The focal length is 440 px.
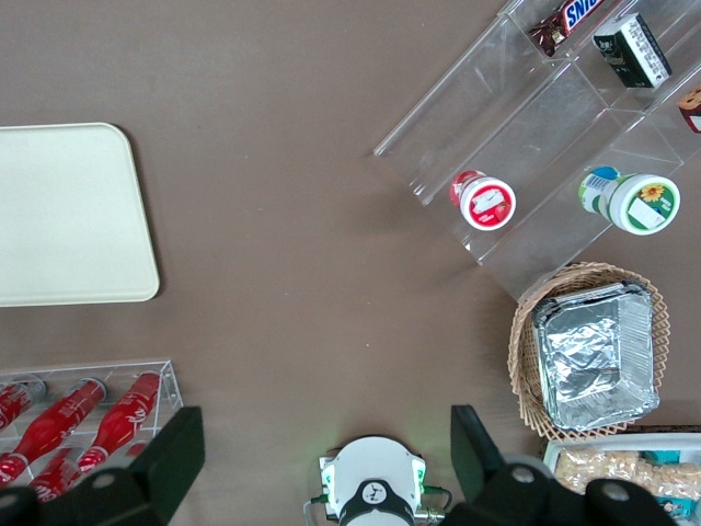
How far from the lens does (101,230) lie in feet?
2.037

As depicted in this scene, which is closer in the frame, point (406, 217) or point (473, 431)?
point (473, 431)

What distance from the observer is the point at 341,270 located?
64.3 centimetres

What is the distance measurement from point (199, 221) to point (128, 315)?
0.194 m

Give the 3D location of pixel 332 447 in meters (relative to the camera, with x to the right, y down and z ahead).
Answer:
(-0.043, 0.325, 0.754)

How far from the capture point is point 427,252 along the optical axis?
63.6 cm

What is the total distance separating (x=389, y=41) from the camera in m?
0.546

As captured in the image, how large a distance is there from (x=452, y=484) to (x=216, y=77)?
799 mm

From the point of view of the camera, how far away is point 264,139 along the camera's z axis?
1.911ft

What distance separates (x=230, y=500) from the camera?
31.25 inches

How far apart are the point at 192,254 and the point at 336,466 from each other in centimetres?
41.5

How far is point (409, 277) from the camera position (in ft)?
2.128

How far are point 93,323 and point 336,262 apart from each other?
39.1cm

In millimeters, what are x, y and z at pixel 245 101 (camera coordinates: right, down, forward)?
(-145, -206, 567)

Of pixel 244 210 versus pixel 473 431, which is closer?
pixel 473 431

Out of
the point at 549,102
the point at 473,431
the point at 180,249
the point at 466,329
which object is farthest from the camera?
the point at 466,329

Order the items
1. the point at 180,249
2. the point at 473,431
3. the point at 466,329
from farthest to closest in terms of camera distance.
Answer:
the point at 466,329
the point at 180,249
the point at 473,431

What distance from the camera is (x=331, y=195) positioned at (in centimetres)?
60.7

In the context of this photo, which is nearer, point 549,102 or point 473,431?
point 473,431

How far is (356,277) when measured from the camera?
0.647 m

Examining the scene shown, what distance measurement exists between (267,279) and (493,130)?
37.9 cm

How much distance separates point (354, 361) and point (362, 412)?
4.00 inches

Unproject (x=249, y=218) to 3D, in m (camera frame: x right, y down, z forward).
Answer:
(-0.153, -0.058, 0.617)
